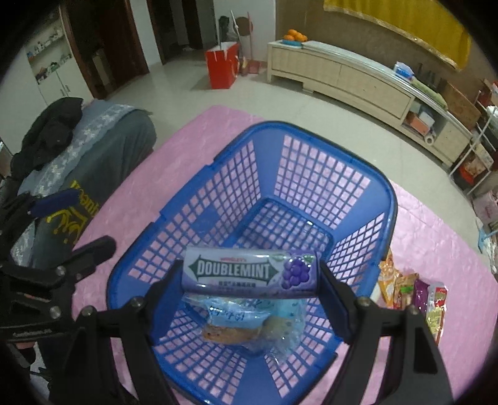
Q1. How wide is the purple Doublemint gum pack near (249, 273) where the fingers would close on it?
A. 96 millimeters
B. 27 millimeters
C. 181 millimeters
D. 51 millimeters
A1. B. 27 millimeters

